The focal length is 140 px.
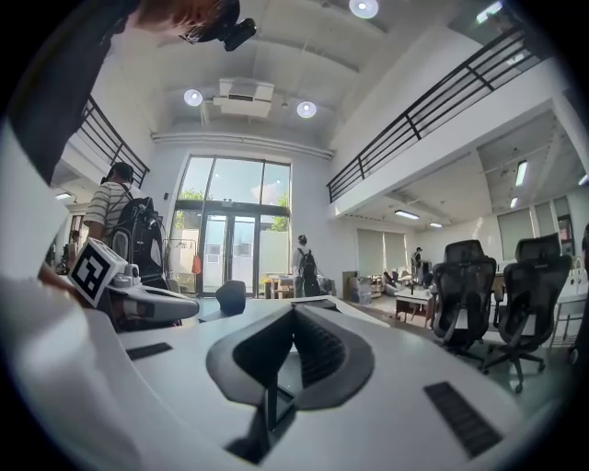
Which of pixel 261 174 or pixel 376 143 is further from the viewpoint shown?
pixel 261 174

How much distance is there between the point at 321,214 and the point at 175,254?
4577mm

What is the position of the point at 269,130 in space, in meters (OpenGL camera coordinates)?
(-0.984, 3.823, -4.238)

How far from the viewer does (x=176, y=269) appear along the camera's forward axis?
3.10 m

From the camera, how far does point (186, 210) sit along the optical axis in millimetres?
3453

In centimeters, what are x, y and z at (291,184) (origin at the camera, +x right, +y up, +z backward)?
(-17.1, 169.4, -437.2)

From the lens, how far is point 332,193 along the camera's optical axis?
14.820ft

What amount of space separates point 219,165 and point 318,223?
3.87m

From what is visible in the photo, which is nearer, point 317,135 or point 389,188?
point 389,188

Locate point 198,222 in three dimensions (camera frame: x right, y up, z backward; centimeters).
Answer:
(-285.2, 40.5, -353.0)

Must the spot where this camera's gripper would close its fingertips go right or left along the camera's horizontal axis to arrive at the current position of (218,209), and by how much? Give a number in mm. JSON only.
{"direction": "left", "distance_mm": 2299}

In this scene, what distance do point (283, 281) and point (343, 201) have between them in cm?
260.9

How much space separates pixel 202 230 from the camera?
352.3 cm

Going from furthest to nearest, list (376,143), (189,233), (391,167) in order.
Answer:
(189,233), (376,143), (391,167)

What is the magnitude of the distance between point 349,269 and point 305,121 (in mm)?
5546

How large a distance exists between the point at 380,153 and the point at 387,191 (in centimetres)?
94.8

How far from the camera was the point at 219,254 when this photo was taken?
3610 mm

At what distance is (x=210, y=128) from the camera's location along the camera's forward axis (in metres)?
3.55

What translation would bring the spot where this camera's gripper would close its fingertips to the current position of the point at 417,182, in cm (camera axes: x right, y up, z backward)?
(256.7, 118.9, -217.3)

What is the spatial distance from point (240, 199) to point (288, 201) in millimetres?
1522

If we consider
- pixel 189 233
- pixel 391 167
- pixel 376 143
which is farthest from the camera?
pixel 189 233

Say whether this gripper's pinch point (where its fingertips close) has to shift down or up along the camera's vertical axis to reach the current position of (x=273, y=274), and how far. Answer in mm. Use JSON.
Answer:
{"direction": "down", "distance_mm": 1084}

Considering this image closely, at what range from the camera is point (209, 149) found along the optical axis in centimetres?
366.7

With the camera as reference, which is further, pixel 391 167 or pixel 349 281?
pixel 349 281

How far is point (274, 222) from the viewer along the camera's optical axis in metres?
4.26

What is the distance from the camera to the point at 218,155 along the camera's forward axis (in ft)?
13.15

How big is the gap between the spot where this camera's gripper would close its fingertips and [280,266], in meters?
4.07
